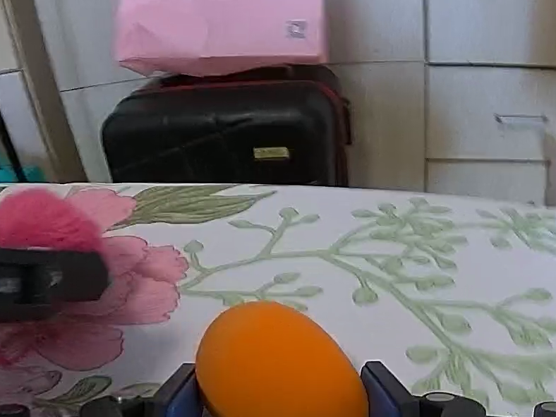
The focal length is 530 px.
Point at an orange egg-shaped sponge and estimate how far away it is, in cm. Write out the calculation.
Location: (273, 376)
Opposite edges: (196, 372), (355, 372)
Size in pixels = 355 − 196 = 159 px
Actual size ≈ 4.2 cm
Depth = focal length × actual size ÷ size in pixels = 530 × 4.2 ÷ 159 = 14.0 cm
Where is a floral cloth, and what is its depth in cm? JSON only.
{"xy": [469, 297], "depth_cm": 19.8}
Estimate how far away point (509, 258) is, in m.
0.215
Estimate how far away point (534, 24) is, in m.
0.735
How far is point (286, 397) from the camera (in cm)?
13.2
